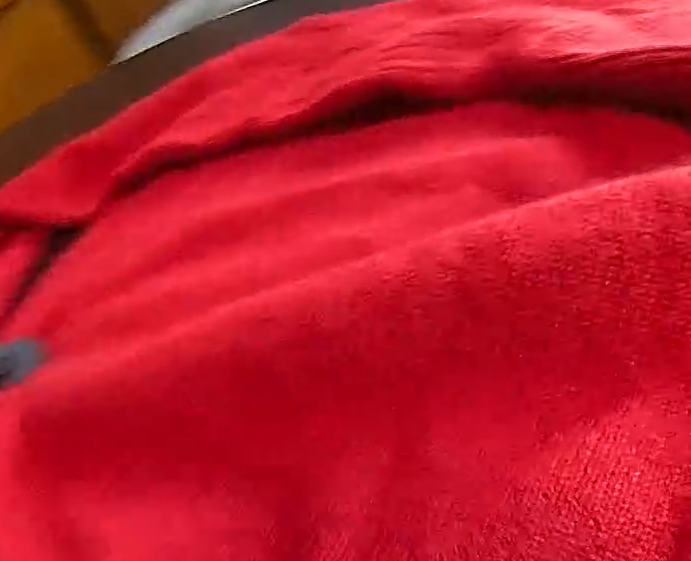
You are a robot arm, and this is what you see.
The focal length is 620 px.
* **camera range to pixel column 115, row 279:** 25.6 centimeters
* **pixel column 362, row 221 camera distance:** 20.6 centimeters
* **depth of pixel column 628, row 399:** 11.8 centimeters
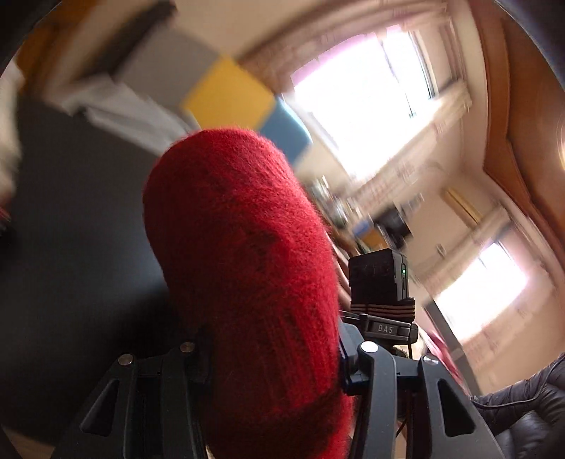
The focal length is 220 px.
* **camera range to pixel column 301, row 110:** 128.2 centimeters
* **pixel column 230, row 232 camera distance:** 8.5 centimeters
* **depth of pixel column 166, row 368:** 6.3 centimeters
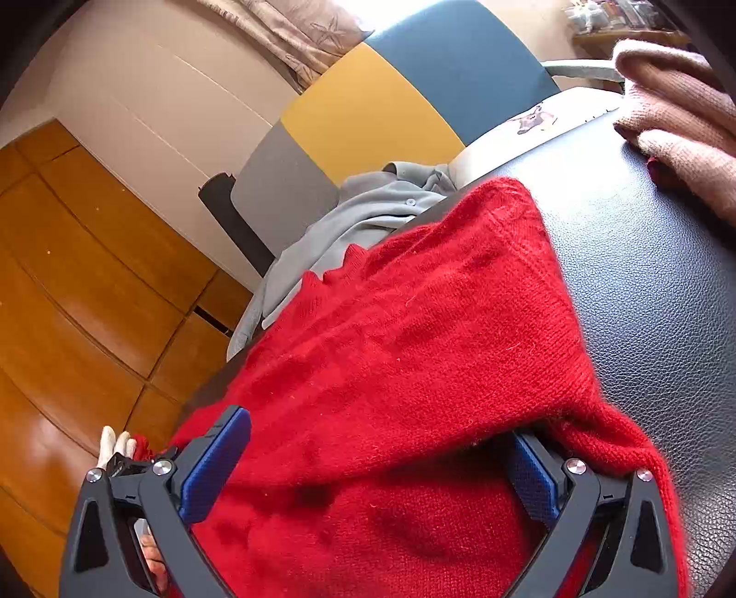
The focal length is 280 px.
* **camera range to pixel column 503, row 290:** 12.0 centimeters
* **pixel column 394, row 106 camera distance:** 59.5 centimeters
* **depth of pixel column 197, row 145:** 90.6 centimeters
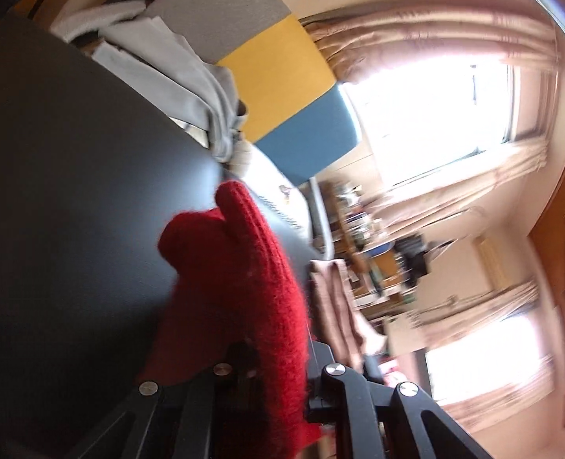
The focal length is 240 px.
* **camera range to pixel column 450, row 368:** 207.5 centimeters
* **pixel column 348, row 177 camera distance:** 165.9 centimeters
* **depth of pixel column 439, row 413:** 4.4 centimeters
